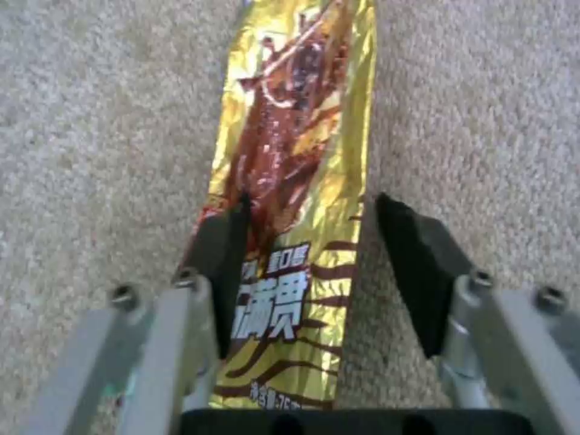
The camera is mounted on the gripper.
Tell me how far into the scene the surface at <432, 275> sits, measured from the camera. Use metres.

Estimated at 0.087 m.

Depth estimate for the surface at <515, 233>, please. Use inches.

5.1 in.

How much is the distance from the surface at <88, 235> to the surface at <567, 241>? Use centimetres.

It's about 20.7 cm.

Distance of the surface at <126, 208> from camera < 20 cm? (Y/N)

Y.

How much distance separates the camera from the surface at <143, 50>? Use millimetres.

140 mm from the camera.

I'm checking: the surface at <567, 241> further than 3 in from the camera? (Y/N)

Y.

